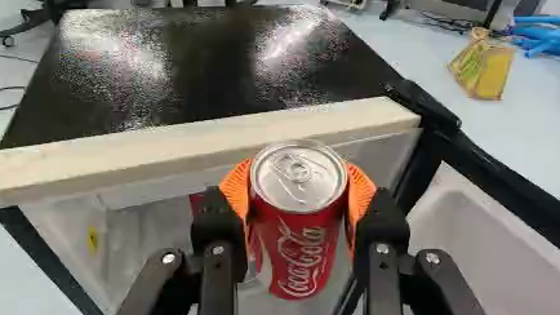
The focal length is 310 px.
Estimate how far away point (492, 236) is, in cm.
34.0
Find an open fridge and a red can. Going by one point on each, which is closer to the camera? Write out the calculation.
Open fridge: pixel (198, 67), depth ≈ 40.8 cm
Red can: pixel (298, 235), depth ≈ 15.1 cm
Compare the depths: 15.1 < 40.8
Closer: red can
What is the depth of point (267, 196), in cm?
14.7
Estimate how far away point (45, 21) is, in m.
2.03
